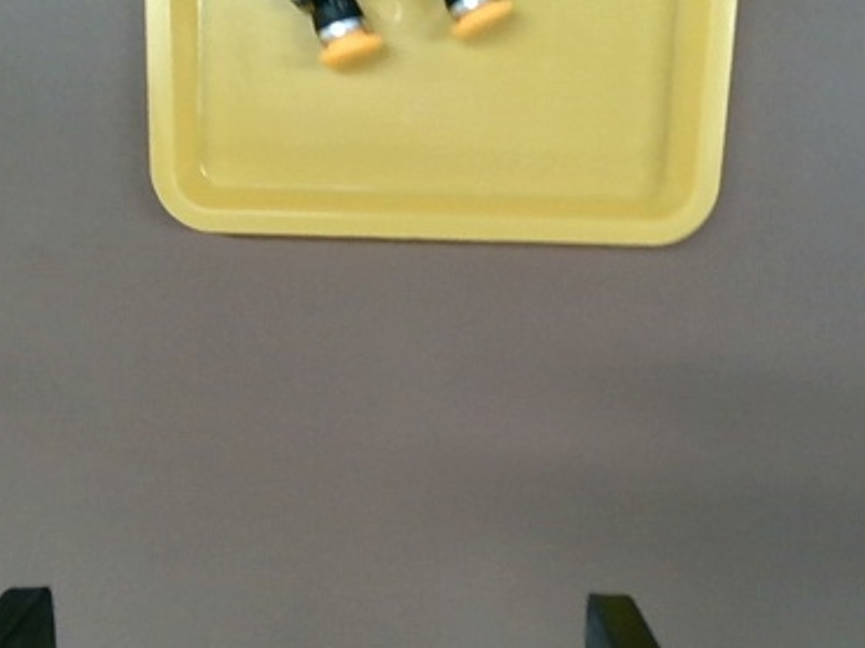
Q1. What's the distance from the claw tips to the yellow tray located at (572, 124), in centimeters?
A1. 43 centimeters

